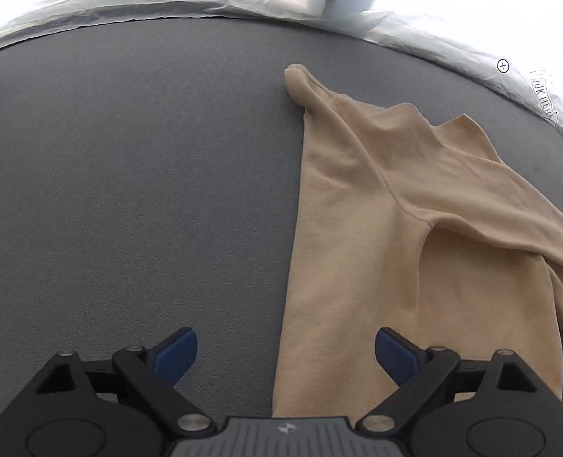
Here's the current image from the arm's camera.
camera to the point at (119, 236) distance pls
Answer: 192 mm
Give me the depth of the point at (75, 210).
Answer: 196 mm
How far from the point at (136, 246) is the point at (215, 18)?
Answer: 372 mm
How far from the camera would you say the point at (194, 162) is?
Answer: 232 mm
